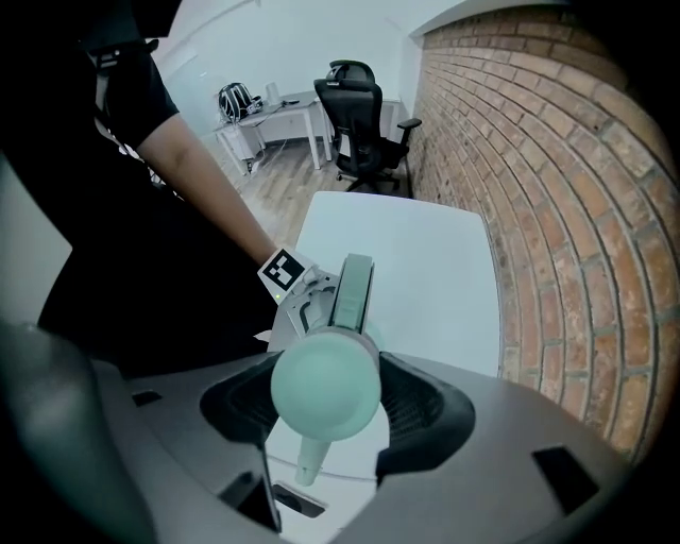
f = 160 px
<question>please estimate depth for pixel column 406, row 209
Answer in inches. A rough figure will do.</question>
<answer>19 in.</answer>
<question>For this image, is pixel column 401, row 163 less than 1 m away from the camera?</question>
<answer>No.</answer>
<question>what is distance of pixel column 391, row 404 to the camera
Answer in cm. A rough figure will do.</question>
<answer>7 cm.</answer>
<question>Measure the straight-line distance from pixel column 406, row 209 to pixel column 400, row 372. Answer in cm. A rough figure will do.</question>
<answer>52 cm.</answer>
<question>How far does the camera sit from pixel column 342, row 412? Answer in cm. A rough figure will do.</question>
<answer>6 cm.</answer>
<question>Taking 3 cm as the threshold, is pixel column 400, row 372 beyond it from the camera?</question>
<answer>Yes.</answer>
